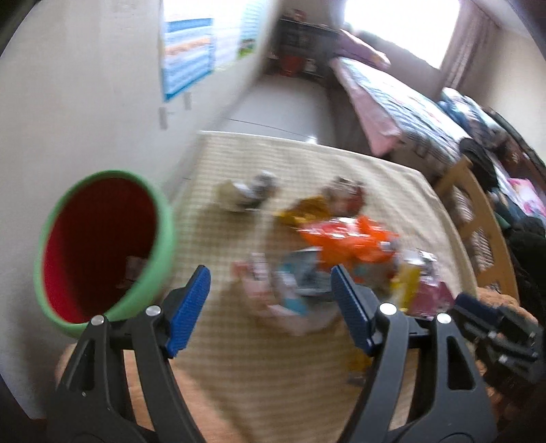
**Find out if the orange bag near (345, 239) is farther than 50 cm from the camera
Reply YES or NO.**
NO

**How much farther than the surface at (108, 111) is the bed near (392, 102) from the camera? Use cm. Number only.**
36.9

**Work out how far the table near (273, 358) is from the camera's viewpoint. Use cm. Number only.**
18.2

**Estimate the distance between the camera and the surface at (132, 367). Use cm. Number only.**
10.9

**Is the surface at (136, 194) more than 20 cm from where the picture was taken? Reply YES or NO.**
YES

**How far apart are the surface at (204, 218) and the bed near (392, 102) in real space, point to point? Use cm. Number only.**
89.1

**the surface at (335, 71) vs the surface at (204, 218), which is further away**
surface at (335, 71)

